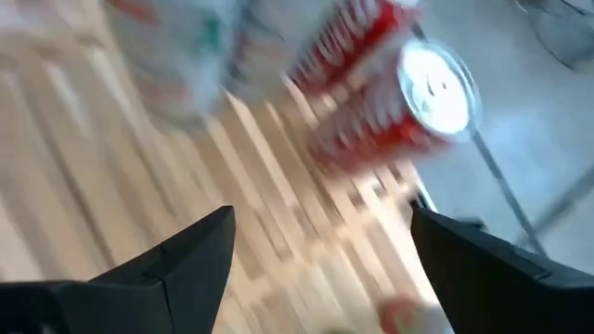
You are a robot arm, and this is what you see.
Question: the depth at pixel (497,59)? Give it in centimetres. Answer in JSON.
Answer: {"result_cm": 197.5}

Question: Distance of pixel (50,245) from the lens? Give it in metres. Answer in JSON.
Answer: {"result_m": 0.191}

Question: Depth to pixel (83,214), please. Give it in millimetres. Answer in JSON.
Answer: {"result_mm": 201}

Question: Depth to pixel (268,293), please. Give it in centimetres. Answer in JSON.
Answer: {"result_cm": 22.8}

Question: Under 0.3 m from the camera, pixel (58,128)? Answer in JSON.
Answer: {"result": true}

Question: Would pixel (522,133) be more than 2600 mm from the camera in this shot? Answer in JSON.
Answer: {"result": false}

